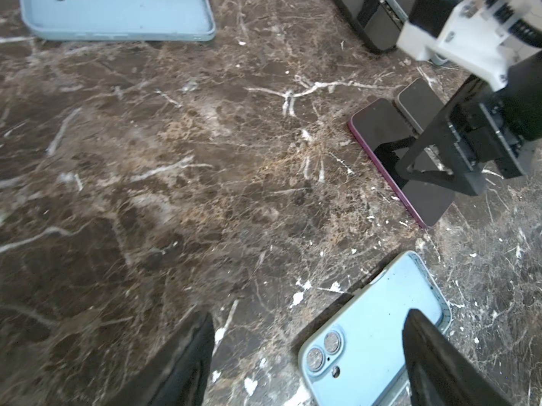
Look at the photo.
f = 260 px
1. Which way, left or right, should the light-blue phone case seen at <80, 1> be dragged across the image to reach the black phone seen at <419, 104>?
[a] left
[b] right
b
2. What is the depth of the black phone relative to the light-blue phone case seen at <80, 1>, as seen from the camera: closer or farther?
[a] closer
[b] farther
b
3. To reach the black phone, which vertical direction in the picture must the light-blue phone case seen at <80, 1> travel?
[a] down
[b] up
a
